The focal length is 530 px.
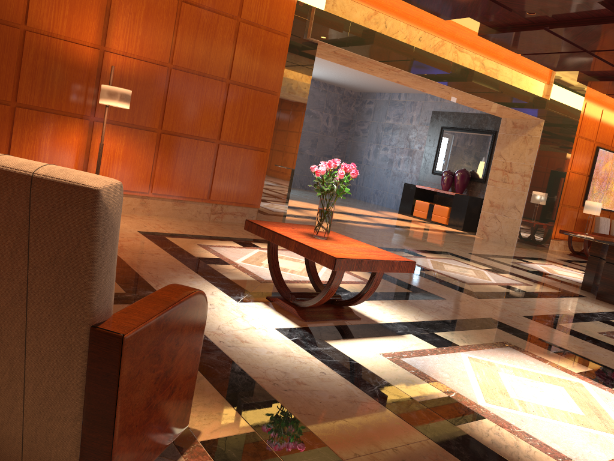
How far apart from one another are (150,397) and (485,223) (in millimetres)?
11369

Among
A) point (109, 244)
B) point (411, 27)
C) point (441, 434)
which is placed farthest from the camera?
point (411, 27)

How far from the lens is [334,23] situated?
25.1 ft

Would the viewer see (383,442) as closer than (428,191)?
Yes

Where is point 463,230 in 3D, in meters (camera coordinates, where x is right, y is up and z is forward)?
(3.79, -0.51, 12.88)

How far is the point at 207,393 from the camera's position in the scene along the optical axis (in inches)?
93.0

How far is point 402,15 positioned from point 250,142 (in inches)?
132

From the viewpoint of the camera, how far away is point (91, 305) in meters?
1.40

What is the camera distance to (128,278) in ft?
12.7

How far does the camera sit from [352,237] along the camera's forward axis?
8209 mm

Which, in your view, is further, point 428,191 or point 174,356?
point 428,191

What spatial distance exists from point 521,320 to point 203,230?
144 inches

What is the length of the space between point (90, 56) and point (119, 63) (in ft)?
1.04

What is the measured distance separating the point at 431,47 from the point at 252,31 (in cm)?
347

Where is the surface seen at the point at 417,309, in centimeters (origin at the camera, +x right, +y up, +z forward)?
(94, -86, 454)

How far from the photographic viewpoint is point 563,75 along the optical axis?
11.2 meters

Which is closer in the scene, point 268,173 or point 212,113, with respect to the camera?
point 212,113

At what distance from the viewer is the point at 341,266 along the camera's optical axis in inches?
129

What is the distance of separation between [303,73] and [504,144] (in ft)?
20.2

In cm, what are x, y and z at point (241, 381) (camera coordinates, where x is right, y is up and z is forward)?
(-31, -82, 254)

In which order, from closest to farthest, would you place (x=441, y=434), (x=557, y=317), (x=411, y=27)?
(x=441, y=434), (x=557, y=317), (x=411, y=27)

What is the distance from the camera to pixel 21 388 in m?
1.51

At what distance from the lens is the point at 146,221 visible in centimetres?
630
